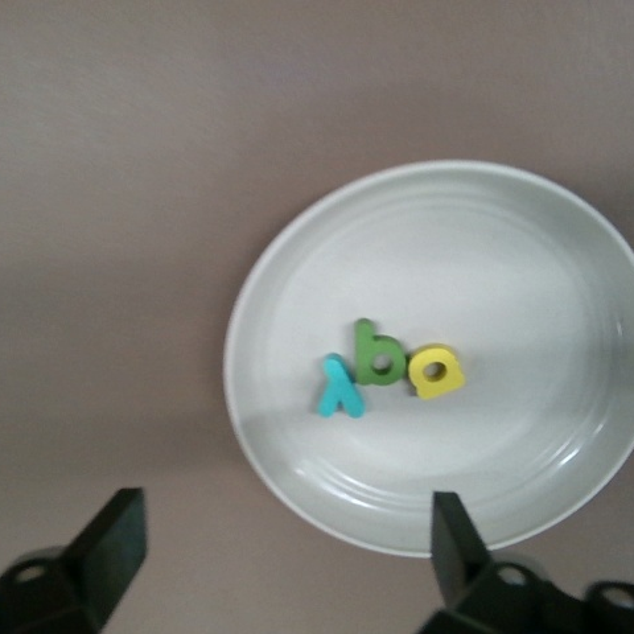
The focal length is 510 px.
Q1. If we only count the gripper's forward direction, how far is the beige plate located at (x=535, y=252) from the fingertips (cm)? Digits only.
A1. 7.7

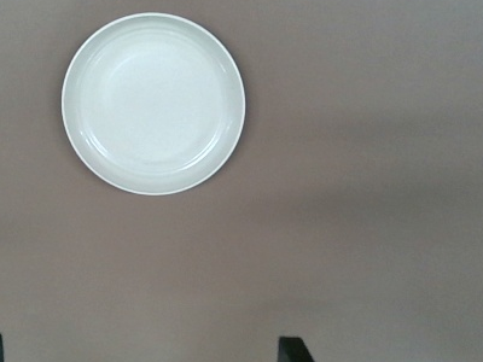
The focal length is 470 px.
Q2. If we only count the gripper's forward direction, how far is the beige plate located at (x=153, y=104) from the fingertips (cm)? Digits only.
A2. 37.6

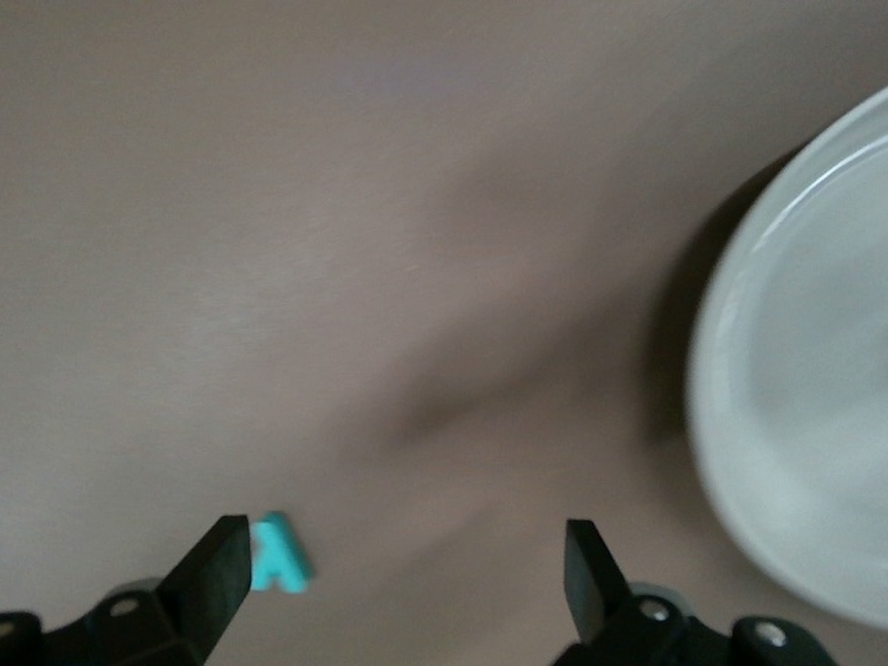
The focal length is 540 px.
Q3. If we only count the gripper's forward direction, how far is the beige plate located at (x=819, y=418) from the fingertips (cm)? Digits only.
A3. 3.6

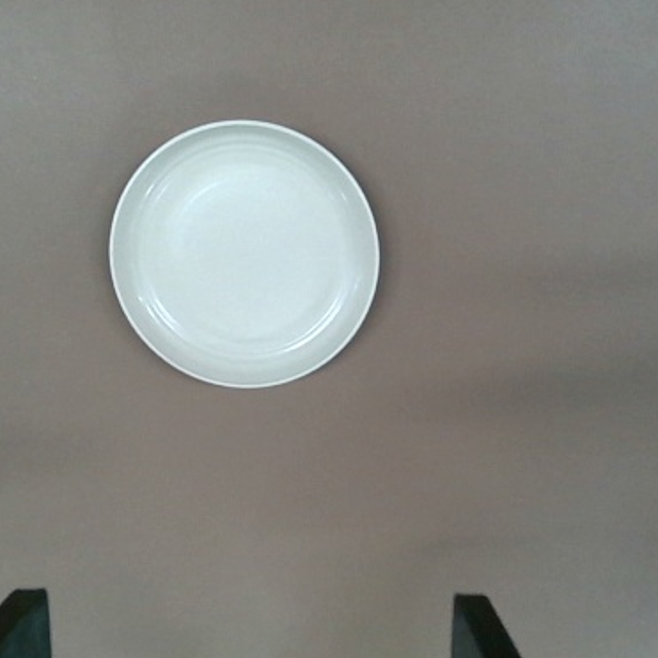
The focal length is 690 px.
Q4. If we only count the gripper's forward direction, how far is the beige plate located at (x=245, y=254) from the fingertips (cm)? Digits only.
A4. 37.6

